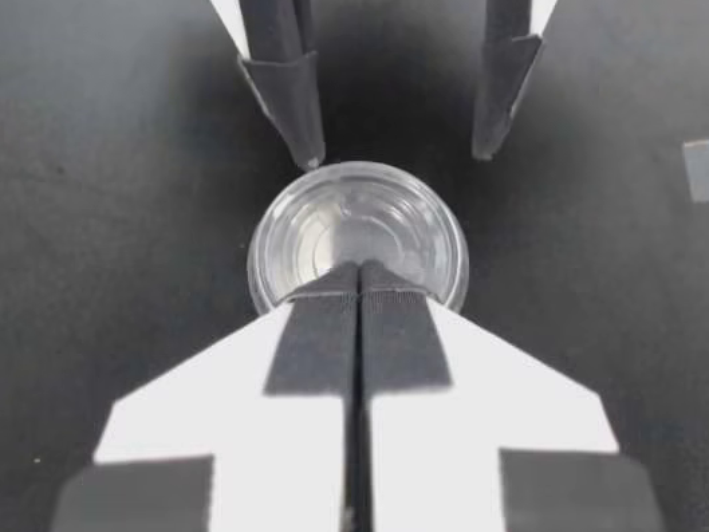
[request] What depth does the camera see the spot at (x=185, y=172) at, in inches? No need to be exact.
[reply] The camera is 9 inches from the spot at (x=185, y=172).
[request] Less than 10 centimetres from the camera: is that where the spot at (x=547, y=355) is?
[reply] No.
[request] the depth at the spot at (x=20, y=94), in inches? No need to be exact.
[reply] Somewhere near 9 inches.
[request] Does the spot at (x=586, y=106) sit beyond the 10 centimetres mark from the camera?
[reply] Yes.
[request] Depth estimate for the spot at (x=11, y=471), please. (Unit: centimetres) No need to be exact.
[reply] 19 centimetres or so.
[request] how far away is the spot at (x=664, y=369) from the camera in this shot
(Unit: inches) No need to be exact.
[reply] I'd say 8 inches.
